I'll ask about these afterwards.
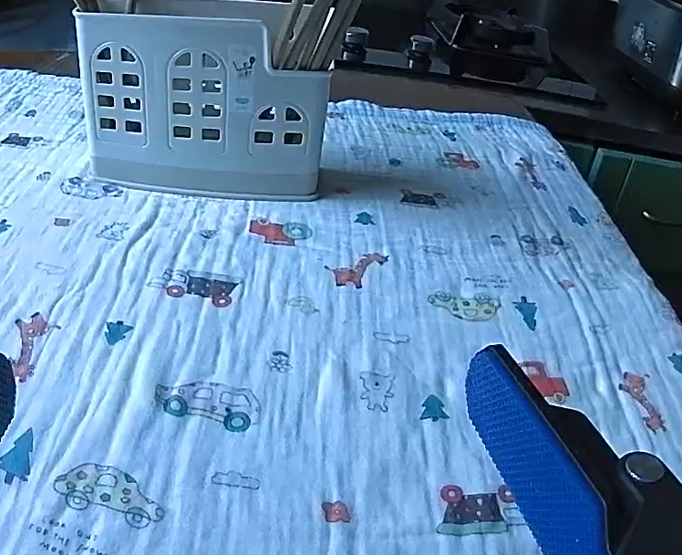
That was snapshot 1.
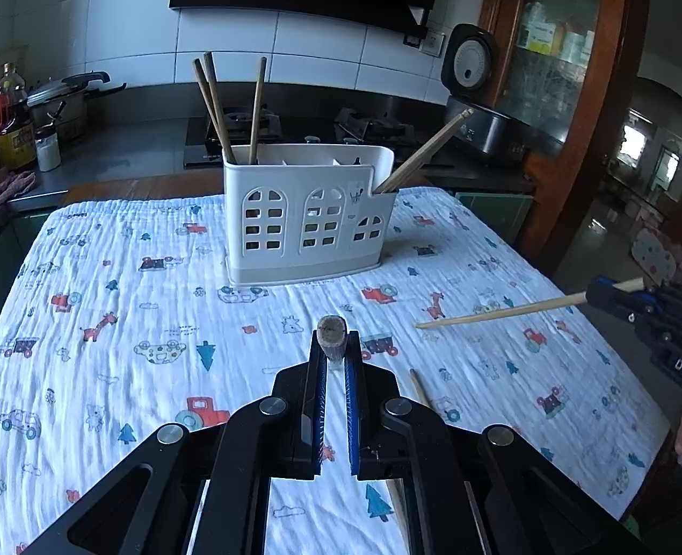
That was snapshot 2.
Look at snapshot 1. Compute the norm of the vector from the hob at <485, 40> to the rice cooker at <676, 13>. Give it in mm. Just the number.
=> 381
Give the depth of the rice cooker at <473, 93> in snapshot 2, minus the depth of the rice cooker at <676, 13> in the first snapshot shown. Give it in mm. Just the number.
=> 299
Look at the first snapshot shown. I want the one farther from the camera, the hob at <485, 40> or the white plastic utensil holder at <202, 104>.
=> hob
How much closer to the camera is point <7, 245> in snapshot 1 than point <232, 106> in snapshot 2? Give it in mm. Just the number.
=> 623
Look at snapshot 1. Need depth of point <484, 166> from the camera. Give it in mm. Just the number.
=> 545
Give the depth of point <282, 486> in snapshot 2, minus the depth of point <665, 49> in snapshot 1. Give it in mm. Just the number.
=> -642
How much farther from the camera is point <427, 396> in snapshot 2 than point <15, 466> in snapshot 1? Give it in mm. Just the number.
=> 63
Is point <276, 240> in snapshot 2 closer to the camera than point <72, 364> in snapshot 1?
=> no
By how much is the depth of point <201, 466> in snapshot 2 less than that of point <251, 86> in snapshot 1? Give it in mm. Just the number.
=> 312
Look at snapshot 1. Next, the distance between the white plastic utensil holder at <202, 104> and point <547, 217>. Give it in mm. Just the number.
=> 312
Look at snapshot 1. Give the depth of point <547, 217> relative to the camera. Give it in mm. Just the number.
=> 483
